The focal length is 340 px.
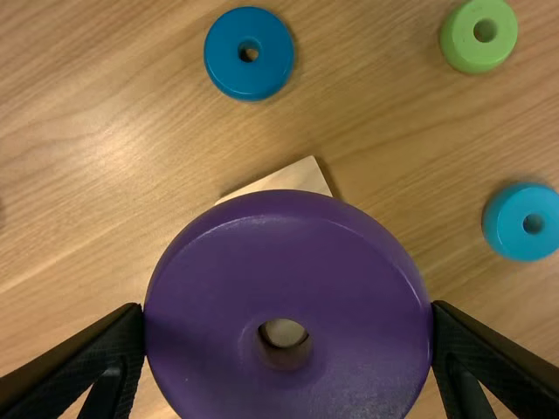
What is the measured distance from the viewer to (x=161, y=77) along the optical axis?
26.8cm

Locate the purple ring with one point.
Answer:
(288, 236)

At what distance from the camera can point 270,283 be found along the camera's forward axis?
0.263 ft

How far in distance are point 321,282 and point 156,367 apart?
0.156 feet

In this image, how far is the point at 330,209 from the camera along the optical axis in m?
0.080

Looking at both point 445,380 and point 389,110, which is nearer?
point 445,380

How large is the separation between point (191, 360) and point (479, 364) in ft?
0.210

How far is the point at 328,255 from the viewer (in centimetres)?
7.8

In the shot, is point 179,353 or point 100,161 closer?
point 179,353

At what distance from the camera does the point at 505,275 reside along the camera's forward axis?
0.286m

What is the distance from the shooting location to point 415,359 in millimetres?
80

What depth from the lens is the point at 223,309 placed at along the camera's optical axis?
0.082m

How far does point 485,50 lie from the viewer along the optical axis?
0.248 meters

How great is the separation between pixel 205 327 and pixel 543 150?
31.0 centimetres

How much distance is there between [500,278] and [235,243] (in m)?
0.289

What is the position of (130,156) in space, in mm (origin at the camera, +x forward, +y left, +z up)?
(274, 122, 41)

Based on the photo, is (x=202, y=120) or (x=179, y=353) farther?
(x=202, y=120)

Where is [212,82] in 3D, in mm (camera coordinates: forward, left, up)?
(256, 52, 94)
